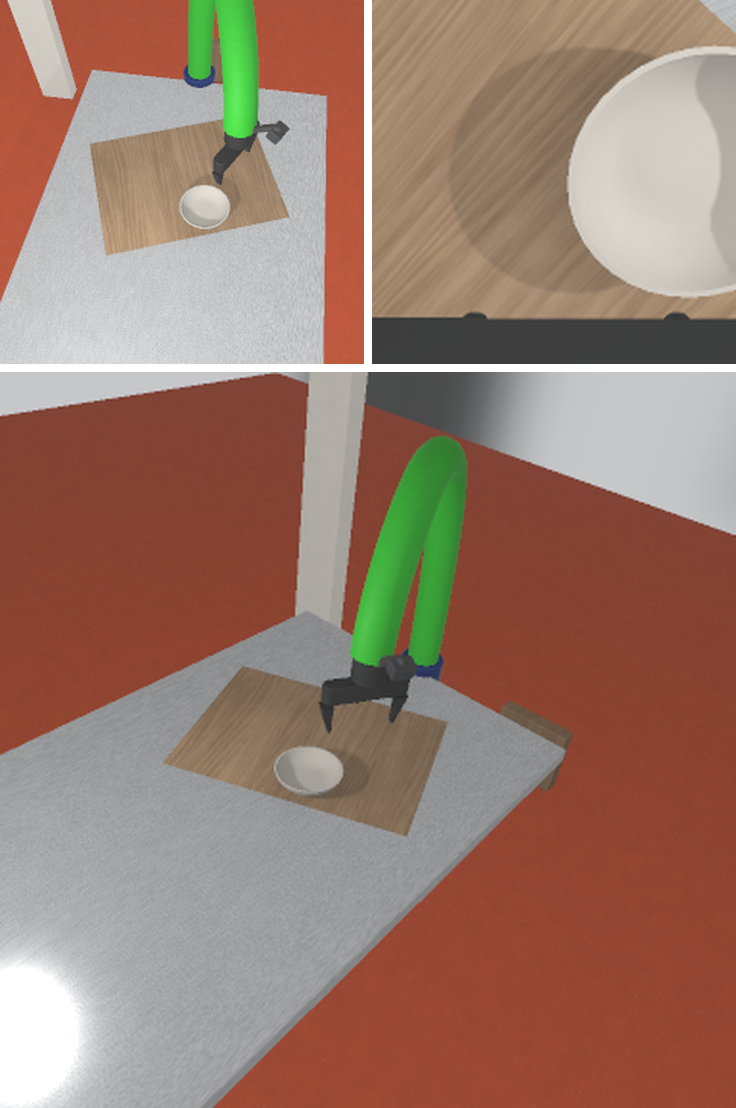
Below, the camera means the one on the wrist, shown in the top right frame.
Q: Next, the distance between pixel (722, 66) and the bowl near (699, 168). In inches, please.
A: 2.0in
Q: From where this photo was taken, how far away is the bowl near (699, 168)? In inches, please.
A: 11.3in
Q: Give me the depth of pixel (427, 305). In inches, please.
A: 12.1in
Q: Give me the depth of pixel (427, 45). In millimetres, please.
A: 258mm
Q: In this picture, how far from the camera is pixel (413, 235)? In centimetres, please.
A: 29.1cm
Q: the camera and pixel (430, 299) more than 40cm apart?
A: No
